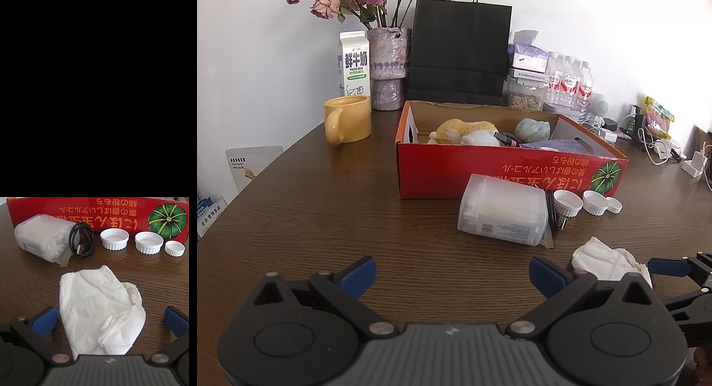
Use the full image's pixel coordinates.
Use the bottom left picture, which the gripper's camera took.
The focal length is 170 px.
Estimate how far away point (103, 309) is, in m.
0.15
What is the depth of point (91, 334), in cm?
12.8
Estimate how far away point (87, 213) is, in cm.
24.9
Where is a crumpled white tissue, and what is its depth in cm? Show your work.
Position in the image: (97, 300)
Edge pixels: (62, 320), (142, 304)
Apparent size = sqrt((142 - 62)**2 + (320 - 304)**2) = 82 px
Physical size ~ 7.5 cm
Distance = focal length * physical size / apparent size = 170 * 7.5 / 82 = 15.5 cm
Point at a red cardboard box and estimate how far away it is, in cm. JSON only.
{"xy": [101, 211], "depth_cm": 24.3}
